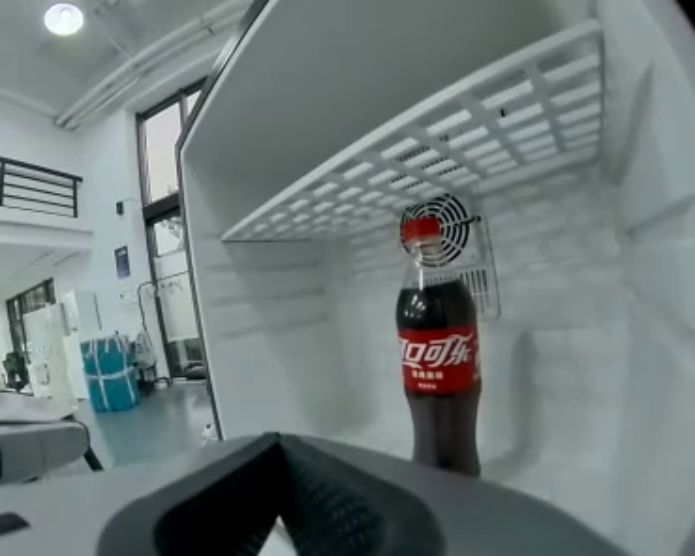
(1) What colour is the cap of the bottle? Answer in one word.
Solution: Red
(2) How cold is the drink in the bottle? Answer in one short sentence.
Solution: I can't tell the drink's temperature from the photo.
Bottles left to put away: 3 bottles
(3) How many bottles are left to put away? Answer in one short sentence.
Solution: There are 3 bottles left to put away.
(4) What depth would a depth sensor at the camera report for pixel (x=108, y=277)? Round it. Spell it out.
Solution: Three hundred twenty centimetres
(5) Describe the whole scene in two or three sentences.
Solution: A gripper is in front of an open, white-walled compartment with a slotted shelf and a round vent at the back. A bottle of dark drink with a red label stands inside it. To the left is a bright room with tall windows, a railing high up and a wrapped teal object on the floor.
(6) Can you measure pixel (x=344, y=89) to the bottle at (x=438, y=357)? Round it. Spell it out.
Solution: Twenty-four centimetres
